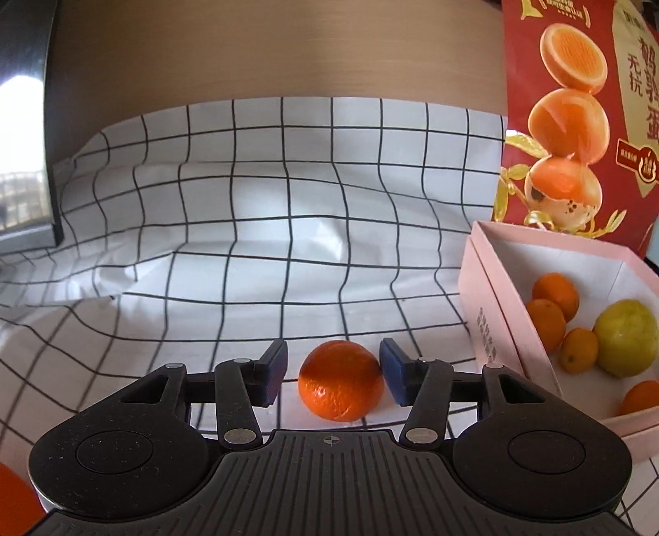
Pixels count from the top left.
Which has the larger depth value, the orange tangerine at <341, 381> or the pink box at <489, 305>? -> Checking the orange tangerine at <341, 381> against the pink box at <489, 305>, the farther from the camera turns out to be the pink box.
Estimate the distance between the camera and the surface at <309, 166>. Answer in mm. A rough figure will do. -> The range from the camera to the surface at <309, 166> is 280 mm.
Can you estimate how far the orange tangerine at <341, 381> is from the surface at <309, 166>? Answer in mm. A rough figure will do. -> Taking depth into account, the surface at <309, 166> and the orange tangerine at <341, 381> are 206 mm apart.
Range to the surface at <587, 348>? Answer in mm. A rough figure will do. -> From the look of it, the surface at <587, 348> is 156 mm from the camera.
